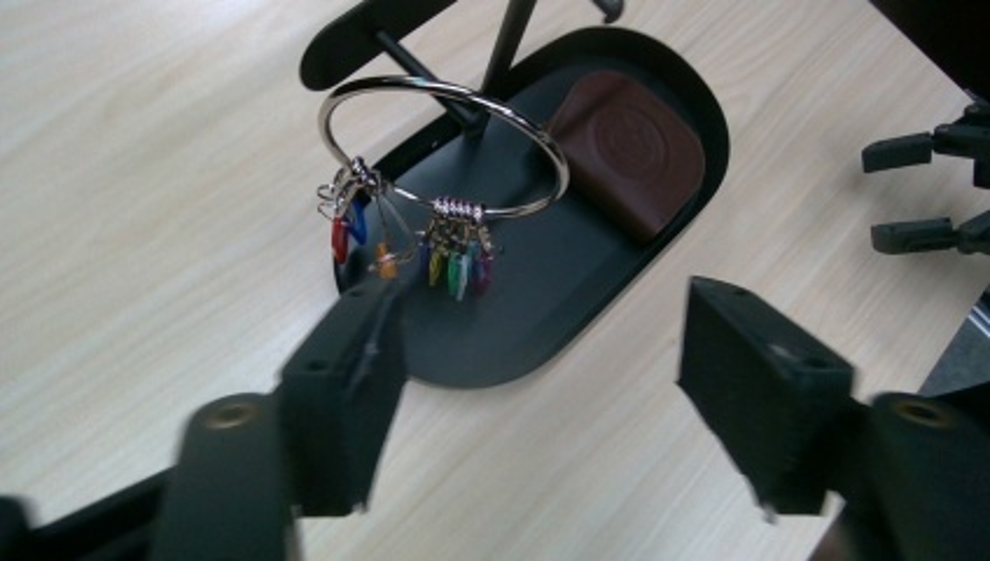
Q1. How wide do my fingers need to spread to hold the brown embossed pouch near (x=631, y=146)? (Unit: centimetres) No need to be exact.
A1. 10

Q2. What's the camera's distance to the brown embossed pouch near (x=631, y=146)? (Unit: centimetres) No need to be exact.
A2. 33

